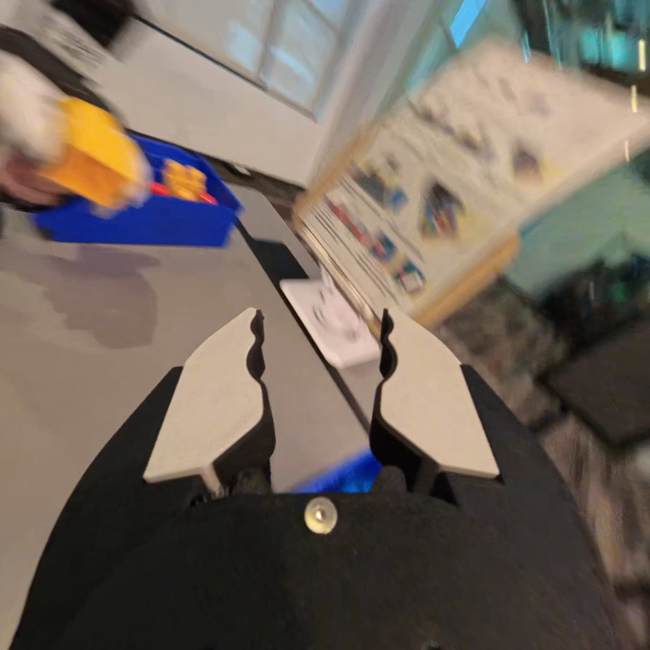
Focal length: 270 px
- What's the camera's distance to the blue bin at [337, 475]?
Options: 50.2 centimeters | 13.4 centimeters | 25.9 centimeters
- 25.9 centimeters
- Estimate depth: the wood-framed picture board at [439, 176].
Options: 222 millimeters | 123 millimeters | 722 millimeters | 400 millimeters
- 400 millimeters
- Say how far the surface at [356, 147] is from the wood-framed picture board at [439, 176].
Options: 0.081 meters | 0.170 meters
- 0.170 meters
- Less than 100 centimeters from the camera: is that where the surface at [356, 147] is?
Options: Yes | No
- Yes
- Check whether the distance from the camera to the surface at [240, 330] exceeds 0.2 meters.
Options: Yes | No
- No
